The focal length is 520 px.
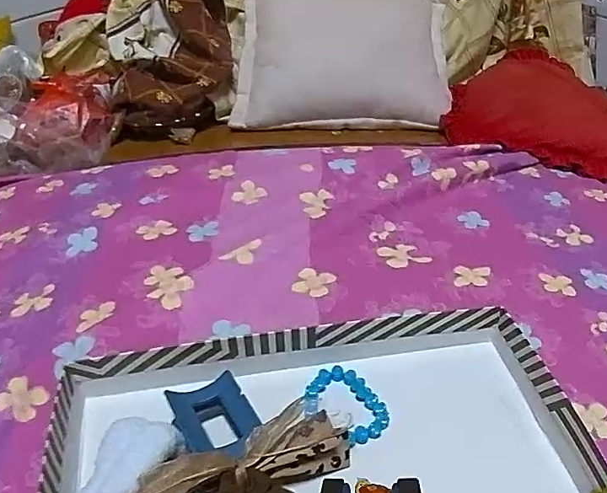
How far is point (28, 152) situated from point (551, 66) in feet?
3.15

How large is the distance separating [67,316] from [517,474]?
39.4cm

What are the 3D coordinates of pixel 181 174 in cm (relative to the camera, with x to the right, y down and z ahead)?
(-16.3, -10.1, 68.2)

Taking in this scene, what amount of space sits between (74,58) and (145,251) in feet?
2.10

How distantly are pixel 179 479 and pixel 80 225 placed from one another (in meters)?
0.42

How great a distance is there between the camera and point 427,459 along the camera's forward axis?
0.984 feet

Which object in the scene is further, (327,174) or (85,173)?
(85,173)

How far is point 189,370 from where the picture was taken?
354mm

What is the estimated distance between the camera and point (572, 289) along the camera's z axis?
458mm

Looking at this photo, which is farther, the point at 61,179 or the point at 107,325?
the point at 61,179

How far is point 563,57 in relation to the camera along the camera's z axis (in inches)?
38.90

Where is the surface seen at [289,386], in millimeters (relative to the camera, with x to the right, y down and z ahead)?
(-11, 98, 355)

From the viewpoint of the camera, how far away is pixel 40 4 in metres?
0.98

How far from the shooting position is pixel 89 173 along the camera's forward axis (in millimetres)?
713

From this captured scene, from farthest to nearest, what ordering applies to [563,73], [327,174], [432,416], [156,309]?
[563,73] → [327,174] → [156,309] → [432,416]

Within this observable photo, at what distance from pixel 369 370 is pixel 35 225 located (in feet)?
1.52

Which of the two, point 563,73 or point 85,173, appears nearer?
point 85,173

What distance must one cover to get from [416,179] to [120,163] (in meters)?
0.49

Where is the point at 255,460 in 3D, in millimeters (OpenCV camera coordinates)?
(-28, 113, 261)

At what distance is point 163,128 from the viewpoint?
0.89 meters

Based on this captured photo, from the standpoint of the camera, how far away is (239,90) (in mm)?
934

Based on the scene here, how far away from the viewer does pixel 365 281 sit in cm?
46.9

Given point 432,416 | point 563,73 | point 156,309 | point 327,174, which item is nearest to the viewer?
point 432,416
